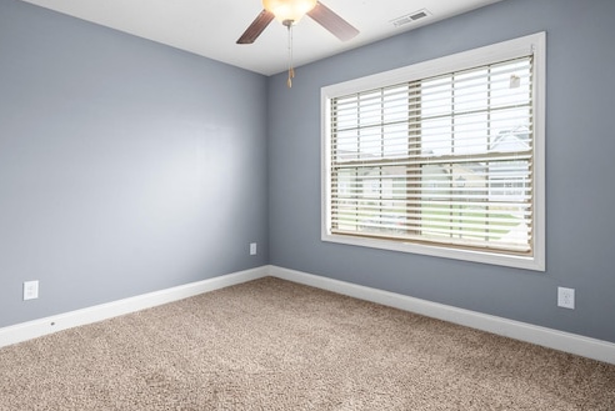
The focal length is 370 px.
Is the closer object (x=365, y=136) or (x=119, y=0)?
(x=119, y=0)

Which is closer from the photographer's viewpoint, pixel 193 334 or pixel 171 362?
pixel 171 362

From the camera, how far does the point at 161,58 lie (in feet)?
10.9

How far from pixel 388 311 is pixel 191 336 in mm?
1621

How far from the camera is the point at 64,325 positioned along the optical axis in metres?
2.79

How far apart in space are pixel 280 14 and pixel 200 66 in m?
1.98

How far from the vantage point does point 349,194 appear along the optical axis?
378 cm

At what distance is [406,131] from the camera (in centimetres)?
330

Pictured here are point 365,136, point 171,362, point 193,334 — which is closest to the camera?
point 171,362

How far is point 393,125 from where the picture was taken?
3394mm

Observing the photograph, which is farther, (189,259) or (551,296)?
(189,259)

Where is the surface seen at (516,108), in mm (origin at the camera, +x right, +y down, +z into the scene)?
(1490, -702, 2690)

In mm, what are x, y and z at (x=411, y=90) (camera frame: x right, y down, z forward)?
(903, -1006, 3231)

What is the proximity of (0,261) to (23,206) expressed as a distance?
39cm

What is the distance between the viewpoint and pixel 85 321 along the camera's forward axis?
2.91 m

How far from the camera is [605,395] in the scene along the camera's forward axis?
2053mm

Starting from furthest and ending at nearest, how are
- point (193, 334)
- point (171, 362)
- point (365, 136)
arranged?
point (365, 136) → point (193, 334) → point (171, 362)

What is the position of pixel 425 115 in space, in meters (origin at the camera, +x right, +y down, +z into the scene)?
(1.00, -0.77, 3.17)

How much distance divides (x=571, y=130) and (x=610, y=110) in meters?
0.22

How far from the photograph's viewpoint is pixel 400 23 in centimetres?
298

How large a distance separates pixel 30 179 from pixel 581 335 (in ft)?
12.7

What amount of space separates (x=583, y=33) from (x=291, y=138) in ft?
8.60

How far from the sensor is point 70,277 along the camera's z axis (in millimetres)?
2837
